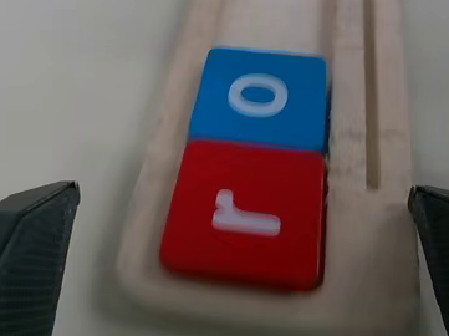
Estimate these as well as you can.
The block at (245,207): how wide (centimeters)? 3.0 centimeters
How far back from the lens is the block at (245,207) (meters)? 0.099 meters
